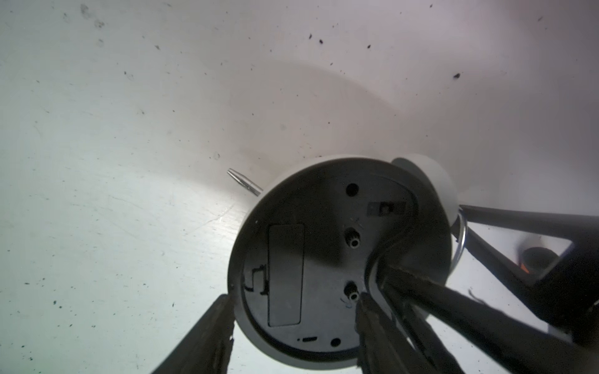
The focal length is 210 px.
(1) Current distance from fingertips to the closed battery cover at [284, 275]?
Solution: 12 millimetres
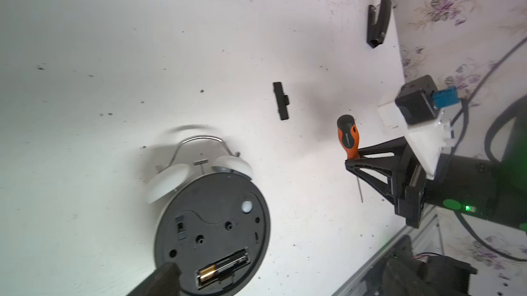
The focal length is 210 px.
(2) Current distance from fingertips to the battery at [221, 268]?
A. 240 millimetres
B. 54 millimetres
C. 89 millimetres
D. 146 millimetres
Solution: D.
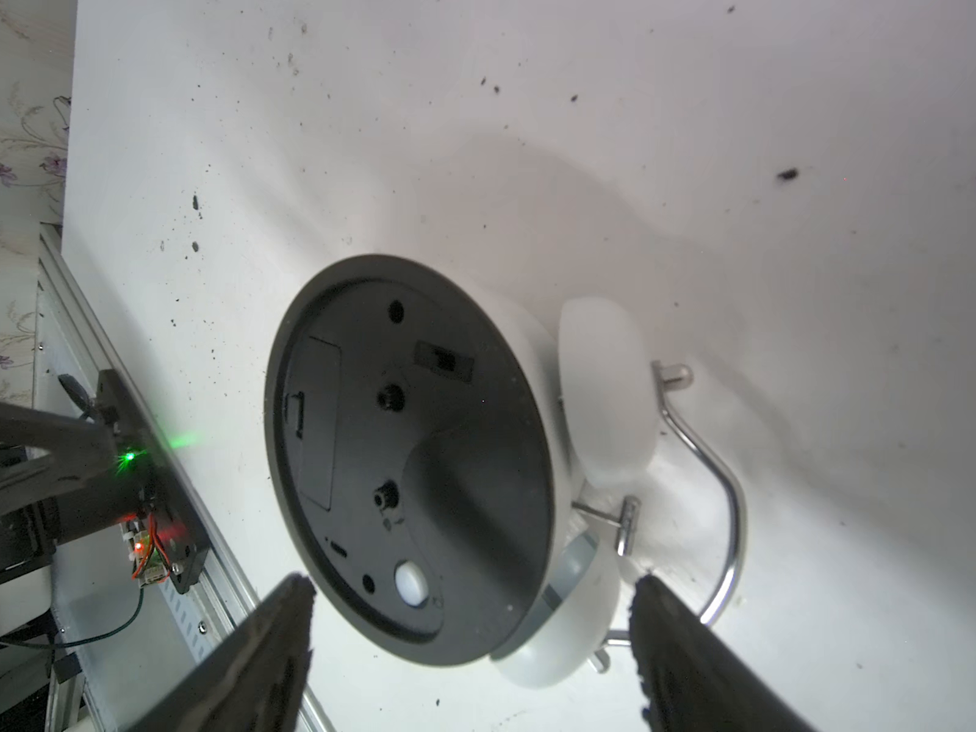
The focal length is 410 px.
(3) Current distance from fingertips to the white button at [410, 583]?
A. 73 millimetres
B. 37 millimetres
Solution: B.
